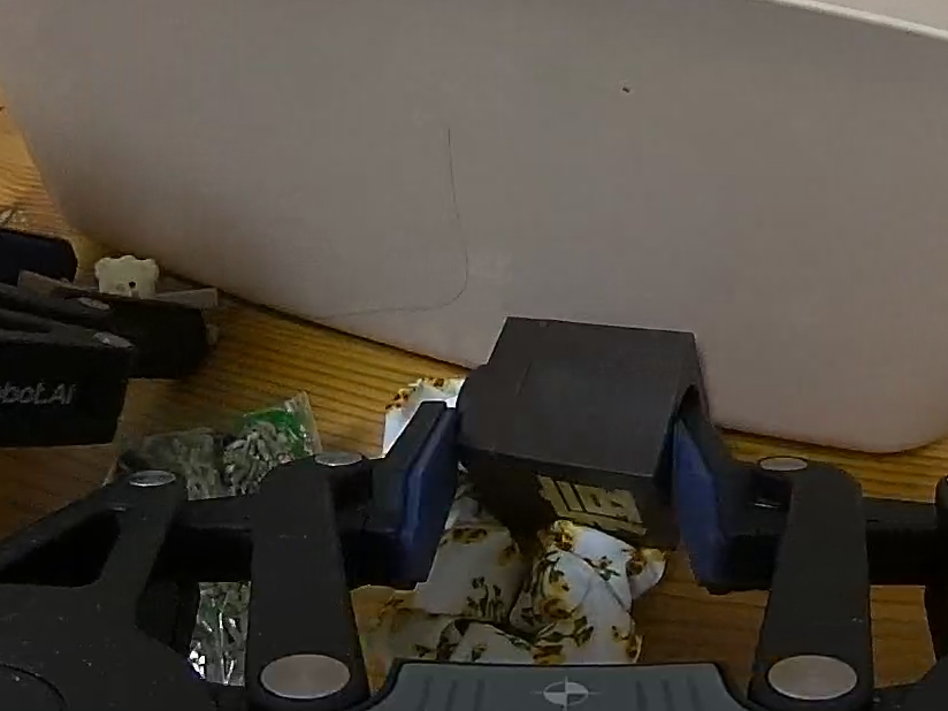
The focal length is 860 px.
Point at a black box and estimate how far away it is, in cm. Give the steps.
Location: (572, 408)
Edges: (460, 422), (669, 438)
Apparent span = sqrt((669 - 460)^2 + (438 - 422)^2) = 210 px
Physical span ≈ 3.5 cm
Distance = focal length * physical span / apparent span = 860 * 3.5 / 210 = 14.3 cm
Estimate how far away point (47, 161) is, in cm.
20.8
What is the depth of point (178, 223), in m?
0.207
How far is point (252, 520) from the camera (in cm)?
8.2
